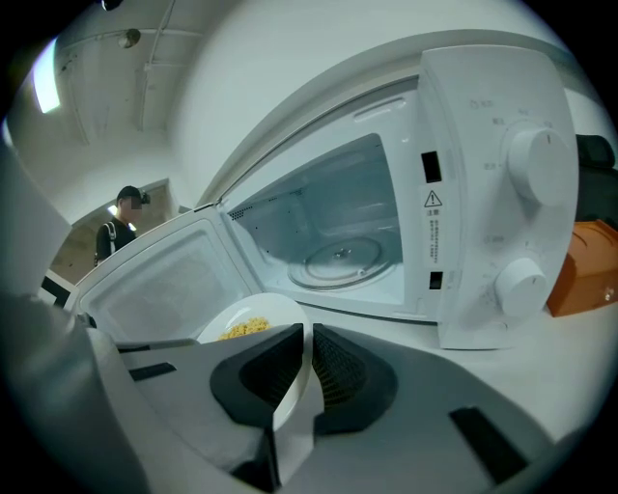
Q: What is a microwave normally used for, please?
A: Heating or cooking food
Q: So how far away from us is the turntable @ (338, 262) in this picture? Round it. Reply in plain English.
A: About 12 inches.
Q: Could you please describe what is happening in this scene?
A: A gripper is holding a white plate or bowl with some yellow food on it in front of a white microwave with its door open. A person wearing a dark cap stands in the background on the left, and an orange-brown object sits to the right of the microwave.
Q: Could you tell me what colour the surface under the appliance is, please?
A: White or pale grey
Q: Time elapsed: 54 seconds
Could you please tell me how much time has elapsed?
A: 54 seconds have elapsed.
